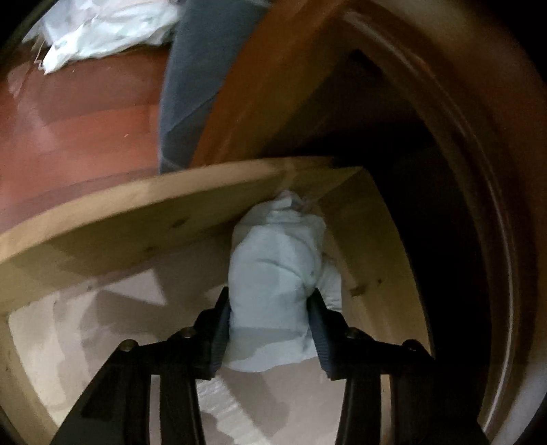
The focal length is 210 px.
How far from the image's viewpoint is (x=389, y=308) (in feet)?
0.51

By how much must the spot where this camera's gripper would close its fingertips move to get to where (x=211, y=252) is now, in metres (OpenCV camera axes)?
(-0.039, -0.026, 0.005)

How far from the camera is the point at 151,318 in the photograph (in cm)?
10.3

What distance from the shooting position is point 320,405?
0.441 feet

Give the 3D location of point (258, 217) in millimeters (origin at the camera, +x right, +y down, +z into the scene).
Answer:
(-6, -10, 107)

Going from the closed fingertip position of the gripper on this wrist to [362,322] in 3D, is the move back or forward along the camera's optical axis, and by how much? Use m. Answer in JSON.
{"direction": "forward", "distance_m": 0.052}

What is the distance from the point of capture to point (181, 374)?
0.05 meters

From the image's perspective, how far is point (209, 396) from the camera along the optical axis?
102 mm

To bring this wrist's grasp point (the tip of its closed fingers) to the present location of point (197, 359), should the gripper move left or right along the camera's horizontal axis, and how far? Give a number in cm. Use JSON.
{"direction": "left", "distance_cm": 2.7}

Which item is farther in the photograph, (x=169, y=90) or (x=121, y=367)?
(x=169, y=90)

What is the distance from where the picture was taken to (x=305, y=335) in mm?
96

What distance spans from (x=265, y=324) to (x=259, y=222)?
0.164 feet

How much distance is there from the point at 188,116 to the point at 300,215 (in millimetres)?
87

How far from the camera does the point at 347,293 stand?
0.599 feet

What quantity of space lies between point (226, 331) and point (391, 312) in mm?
144

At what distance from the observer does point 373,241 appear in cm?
15.4

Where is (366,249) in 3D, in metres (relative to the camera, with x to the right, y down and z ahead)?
(0.081, 0.011, 0.162)

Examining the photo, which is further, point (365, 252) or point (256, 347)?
point (365, 252)

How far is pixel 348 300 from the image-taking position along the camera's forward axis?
18.1 centimetres

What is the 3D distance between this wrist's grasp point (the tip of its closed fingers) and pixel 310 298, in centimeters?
3.3

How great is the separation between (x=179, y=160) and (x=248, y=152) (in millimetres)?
72

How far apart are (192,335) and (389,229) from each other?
0.475 feet

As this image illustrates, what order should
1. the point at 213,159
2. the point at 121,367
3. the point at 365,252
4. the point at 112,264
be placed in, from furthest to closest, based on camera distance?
the point at 365,252 > the point at 213,159 > the point at 112,264 > the point at 121,367

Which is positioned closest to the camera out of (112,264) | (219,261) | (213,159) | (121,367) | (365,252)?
(121,367)

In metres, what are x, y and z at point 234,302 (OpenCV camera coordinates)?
(-0.017, 0.031, 0.095)

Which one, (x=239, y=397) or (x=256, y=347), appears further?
(x=239, y=397)

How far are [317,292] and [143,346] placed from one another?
8.9 centimetres
